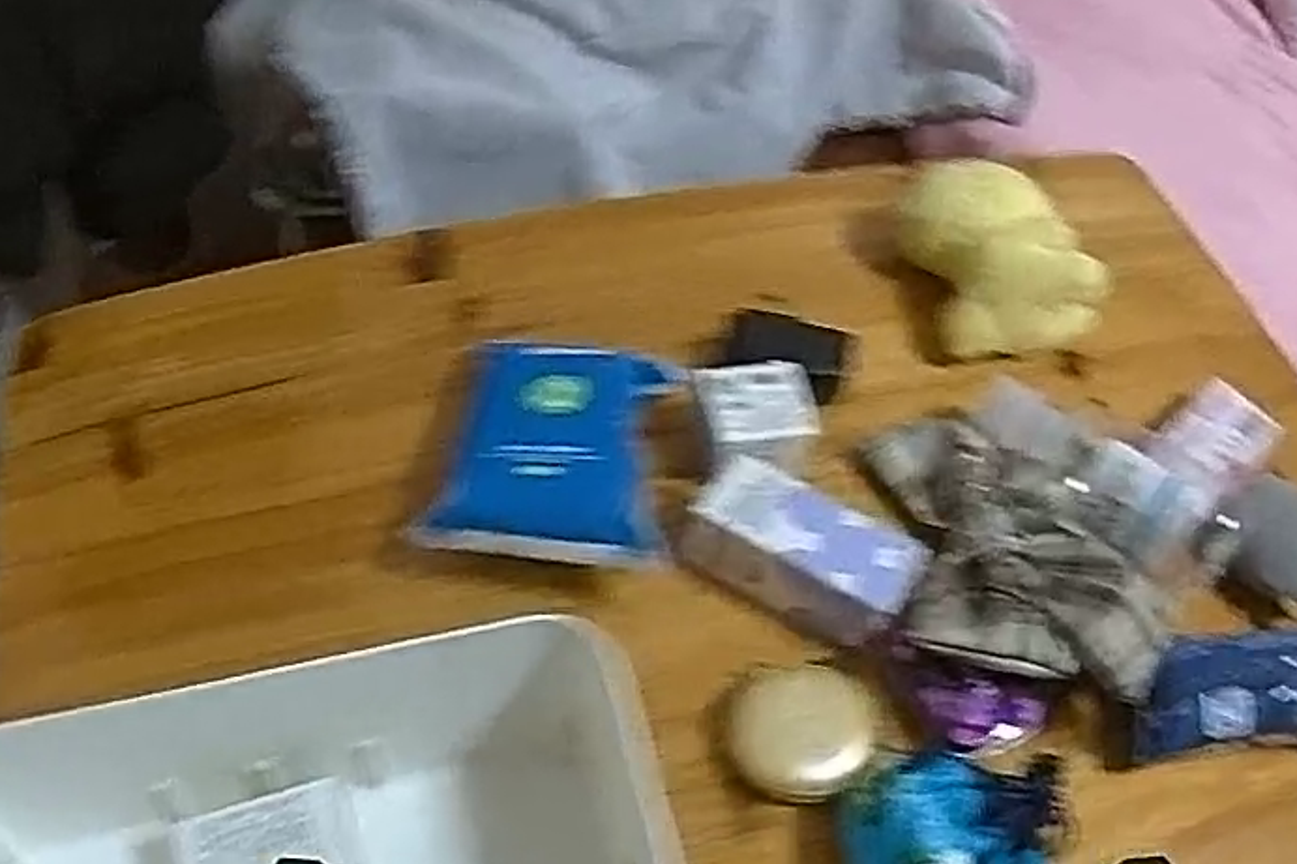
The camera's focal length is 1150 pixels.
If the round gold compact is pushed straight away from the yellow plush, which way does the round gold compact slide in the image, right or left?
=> Left
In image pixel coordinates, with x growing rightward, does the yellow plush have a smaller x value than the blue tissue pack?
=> No
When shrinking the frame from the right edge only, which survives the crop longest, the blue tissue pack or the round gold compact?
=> The blue tissue pack
